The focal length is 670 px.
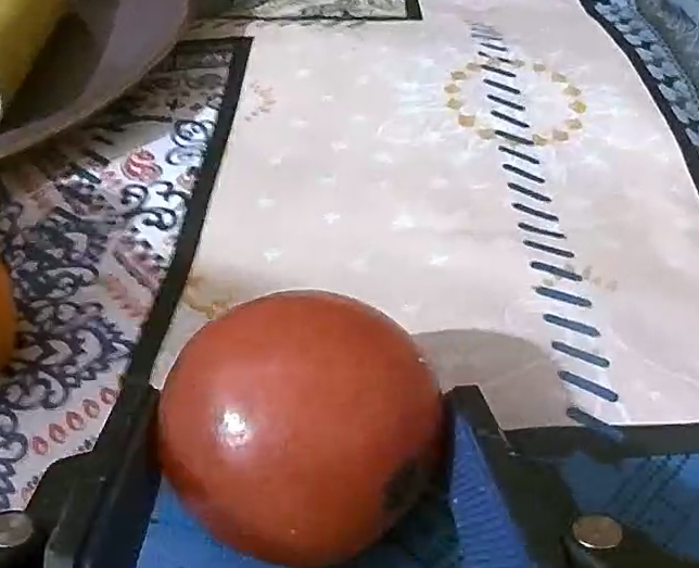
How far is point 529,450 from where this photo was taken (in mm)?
136

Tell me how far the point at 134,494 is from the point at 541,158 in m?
0.17

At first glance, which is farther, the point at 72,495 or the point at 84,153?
the point at 84,153

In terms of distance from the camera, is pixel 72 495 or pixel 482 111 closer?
pixel 72 495

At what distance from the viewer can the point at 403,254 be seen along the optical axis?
0.18 m

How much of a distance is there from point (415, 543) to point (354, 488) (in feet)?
0.12

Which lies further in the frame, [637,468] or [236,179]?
[236,179]

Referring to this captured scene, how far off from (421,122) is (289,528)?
169 millimetres

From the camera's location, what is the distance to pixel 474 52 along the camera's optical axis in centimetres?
26.0

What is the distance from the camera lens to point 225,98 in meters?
0.25

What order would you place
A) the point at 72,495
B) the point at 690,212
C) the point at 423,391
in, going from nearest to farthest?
the point at 72,495 < the point at 423,391 < the point at 690,212

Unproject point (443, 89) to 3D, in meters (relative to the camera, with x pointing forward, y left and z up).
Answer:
(0.245, -0.036, 0.073)

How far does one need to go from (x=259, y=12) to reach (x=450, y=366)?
0.742 feet

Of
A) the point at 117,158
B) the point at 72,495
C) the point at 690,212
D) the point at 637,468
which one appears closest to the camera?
the point at 72,495

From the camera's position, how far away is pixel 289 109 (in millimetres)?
240

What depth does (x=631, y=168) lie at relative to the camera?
8.42 inches

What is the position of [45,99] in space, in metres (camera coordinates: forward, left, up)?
(0.244, 0.123, 0.074)

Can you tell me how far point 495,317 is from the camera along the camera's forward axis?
0.540 feet

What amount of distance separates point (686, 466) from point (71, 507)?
123 mm

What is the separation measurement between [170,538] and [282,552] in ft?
0.12

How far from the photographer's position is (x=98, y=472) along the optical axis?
0.09 metres

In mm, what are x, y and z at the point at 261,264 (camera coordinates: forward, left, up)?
(185, 25, 5)

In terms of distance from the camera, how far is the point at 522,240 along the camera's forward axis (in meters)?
0.19
